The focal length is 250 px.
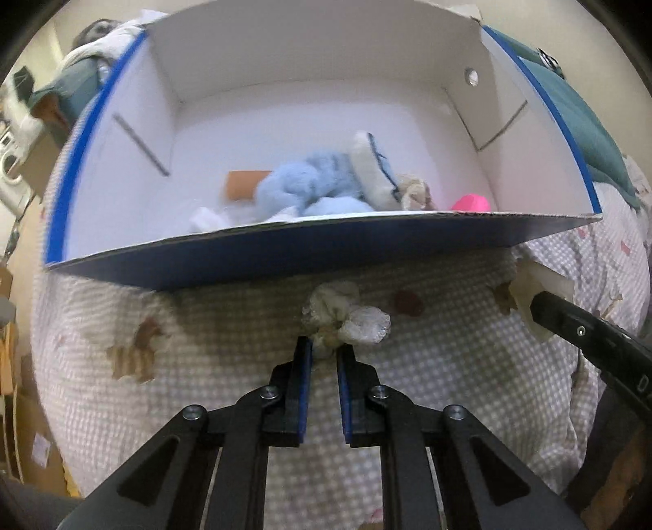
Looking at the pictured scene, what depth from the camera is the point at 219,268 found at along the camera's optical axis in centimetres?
11.4

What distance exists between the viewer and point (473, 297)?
0.172 m

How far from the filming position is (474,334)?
0.156 metres

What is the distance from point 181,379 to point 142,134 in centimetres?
19.1

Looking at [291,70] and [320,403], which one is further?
[291,70]

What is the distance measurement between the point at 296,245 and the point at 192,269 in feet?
0.187

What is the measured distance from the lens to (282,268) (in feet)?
0.468

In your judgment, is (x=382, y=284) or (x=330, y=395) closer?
(x=330, y=395)

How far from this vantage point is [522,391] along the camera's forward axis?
11.9cm

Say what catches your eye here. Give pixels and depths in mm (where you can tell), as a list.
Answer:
- blue plush toy (309,187): 160 mm
- cream scrunchie (346,318): 108 mm
- open box (285,252)

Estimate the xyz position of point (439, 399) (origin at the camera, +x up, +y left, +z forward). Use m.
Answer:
(-0.078, -0.074, 0.134)

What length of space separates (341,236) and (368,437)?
6.8 centimetres

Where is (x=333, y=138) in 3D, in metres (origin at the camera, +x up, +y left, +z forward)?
(0.127, -0.009, 0.205)

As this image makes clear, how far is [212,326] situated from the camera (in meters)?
0.155

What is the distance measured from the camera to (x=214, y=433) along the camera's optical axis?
6.3 centimetres

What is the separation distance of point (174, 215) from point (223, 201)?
0.159 feet

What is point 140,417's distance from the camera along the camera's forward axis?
11.7 cm

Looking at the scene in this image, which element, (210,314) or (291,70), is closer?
(210,314)
